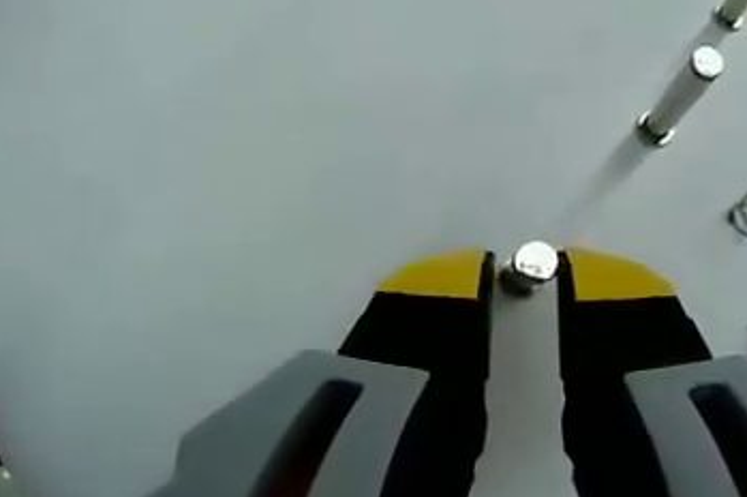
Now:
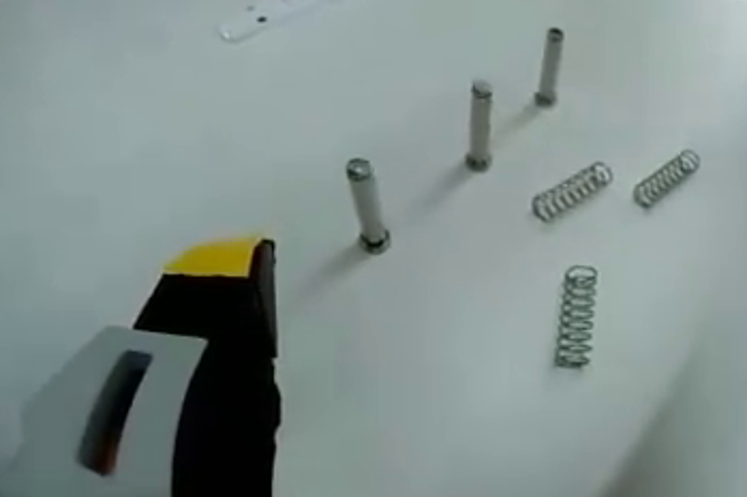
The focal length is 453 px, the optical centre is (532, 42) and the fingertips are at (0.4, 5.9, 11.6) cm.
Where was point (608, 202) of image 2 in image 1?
out of view
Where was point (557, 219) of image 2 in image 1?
out of view
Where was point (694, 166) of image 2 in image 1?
out of view
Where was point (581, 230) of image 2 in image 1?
out of view
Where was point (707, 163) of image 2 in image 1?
out of view
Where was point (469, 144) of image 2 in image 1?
[649, 112]
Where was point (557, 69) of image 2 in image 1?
out of view
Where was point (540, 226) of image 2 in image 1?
[734, 236]
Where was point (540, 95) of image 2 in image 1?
[721, 15]
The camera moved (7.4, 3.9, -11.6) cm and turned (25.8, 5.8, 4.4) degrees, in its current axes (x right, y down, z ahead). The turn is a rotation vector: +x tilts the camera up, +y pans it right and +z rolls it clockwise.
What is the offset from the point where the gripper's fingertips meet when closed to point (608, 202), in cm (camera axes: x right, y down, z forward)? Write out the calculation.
Same point in image 1: out of view, so can't triangulate
Estimated depth ≈ 25.3 cm
Right of the camera ≈ 4.5 cm
Down from the camera ≈ 9.5 cm
From the fingertips = (right, down, depth) - fingertips = (4.5, 9.5, 25.3) - (0.4, 5.9, 11.6) = (4.1, 3.6, 13.7) cm
If I closed now, would that point be between the fingertips? no
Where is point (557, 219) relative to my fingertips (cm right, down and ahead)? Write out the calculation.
Same point in image 1: out of view, so can't triangulate
Estimated depth ≈ 23.9 cm
Right of the camera ≈ 1.4 cm
Down from the camera ≈ 9.9 cm
From the fingertips = (right, down, depth) - fingertips = (1.4, 9.9, 23.9) - (0.4, 5.9, 11.6) = (1.0, 4.0, 12.3) cm
If I closed now, would that point be between the fingertips? no
